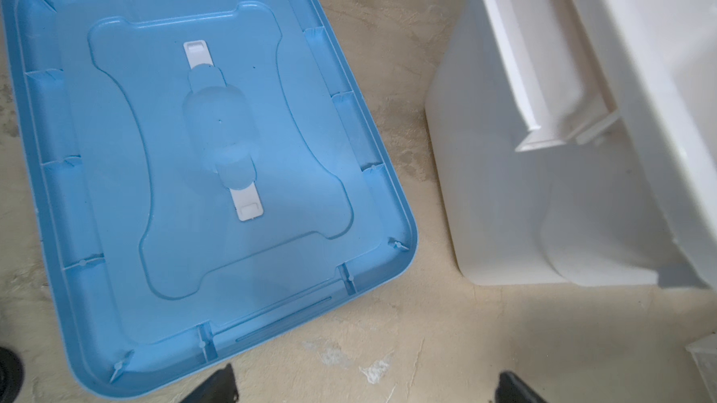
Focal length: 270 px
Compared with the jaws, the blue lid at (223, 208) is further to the left in the image.
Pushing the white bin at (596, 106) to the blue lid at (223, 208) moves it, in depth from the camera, farther
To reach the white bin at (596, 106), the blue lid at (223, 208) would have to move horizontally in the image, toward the right.
